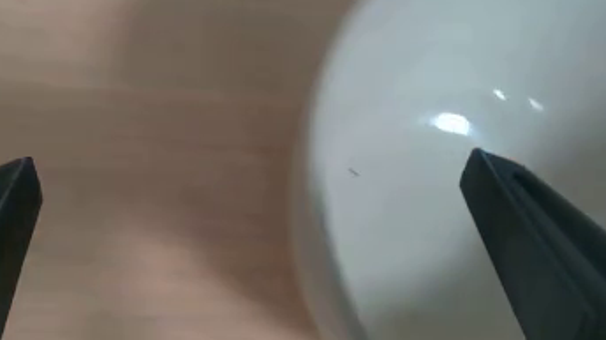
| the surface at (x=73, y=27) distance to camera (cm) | 16.1 |
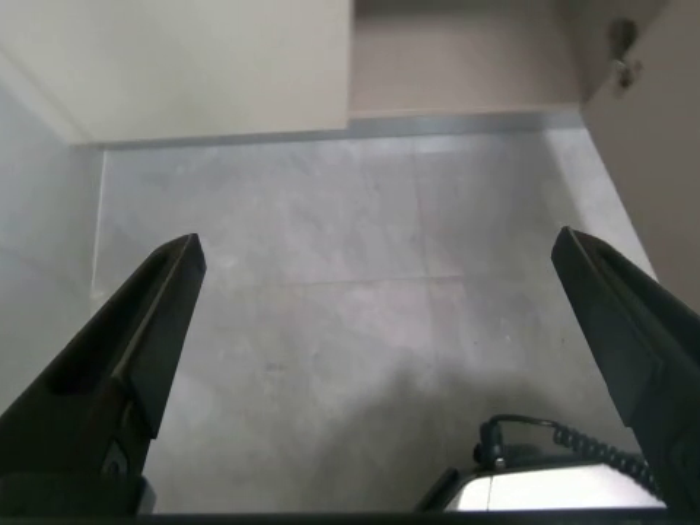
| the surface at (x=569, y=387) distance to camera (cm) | 73.1 |
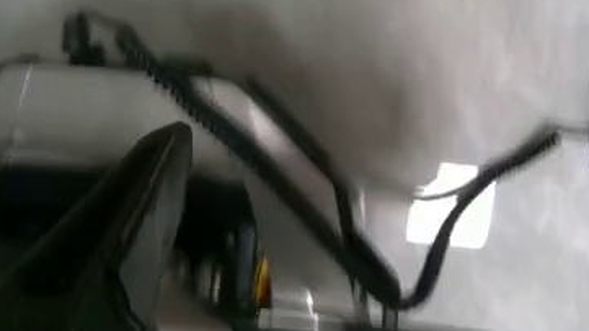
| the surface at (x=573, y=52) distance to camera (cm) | 65.8 |
